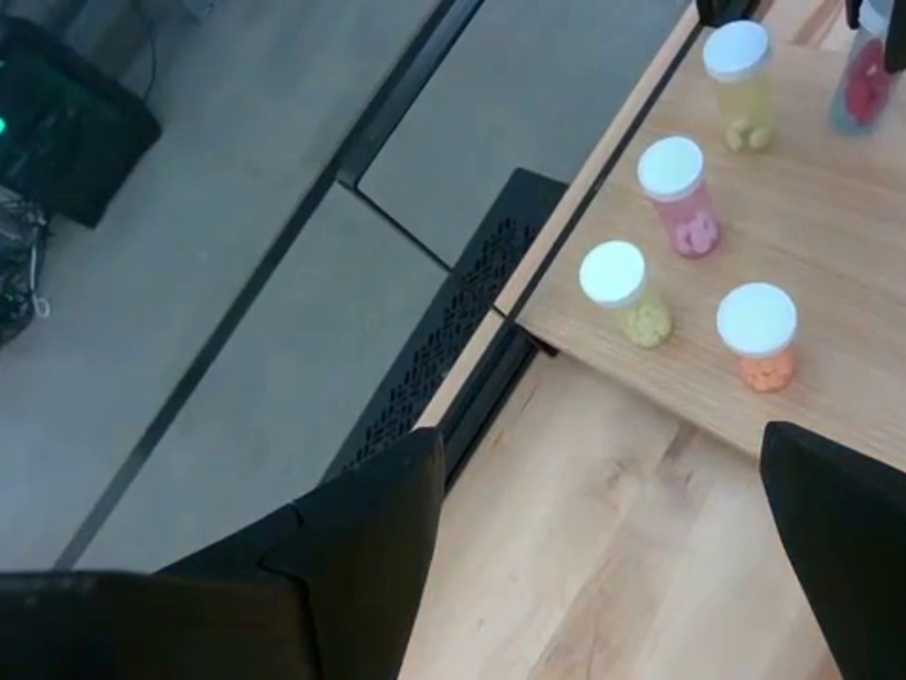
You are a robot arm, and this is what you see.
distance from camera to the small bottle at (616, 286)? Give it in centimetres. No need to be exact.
Roughly 23 centimeters from the viewpoint.
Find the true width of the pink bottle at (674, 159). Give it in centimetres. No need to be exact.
I'd estimate 2 centimeters.
